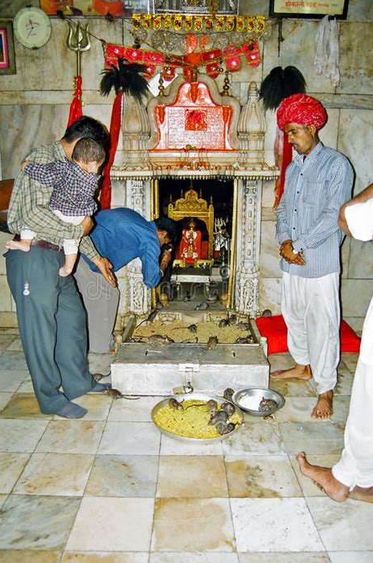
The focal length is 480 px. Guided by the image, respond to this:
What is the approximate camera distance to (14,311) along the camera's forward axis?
6120 mm

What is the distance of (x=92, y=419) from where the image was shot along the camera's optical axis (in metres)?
3.98

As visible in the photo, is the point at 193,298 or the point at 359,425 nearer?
the point at 359,425

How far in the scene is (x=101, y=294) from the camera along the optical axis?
4.99 meters

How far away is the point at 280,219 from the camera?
4.54 metres

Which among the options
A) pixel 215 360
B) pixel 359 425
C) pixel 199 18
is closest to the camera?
pixel 359 425

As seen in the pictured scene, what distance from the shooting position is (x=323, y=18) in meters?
5.30

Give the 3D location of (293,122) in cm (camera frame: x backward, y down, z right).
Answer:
(-406, -133, 90)

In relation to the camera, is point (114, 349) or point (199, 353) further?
point (114, 349)

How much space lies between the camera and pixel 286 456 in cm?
350

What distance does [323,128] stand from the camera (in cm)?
560

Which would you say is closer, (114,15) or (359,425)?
(359,425)

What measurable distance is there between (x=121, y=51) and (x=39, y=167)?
8.36 ft

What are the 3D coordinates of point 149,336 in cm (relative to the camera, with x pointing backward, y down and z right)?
(-503, 57, -38)

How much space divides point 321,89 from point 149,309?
325 cm

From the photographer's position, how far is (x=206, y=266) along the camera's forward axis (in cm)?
626

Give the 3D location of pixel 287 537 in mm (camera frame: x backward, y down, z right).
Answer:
(-2749, 1450, 572)

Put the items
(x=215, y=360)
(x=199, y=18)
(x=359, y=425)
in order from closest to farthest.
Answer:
(x=359, y=425)
(x=215, y=360)
(x=199, y=18)

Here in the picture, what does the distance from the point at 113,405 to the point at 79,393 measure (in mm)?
361

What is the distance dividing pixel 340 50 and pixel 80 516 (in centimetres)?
529

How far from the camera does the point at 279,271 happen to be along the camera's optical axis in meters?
6.01

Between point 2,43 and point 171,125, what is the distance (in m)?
2.08

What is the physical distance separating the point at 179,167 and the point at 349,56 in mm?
2263
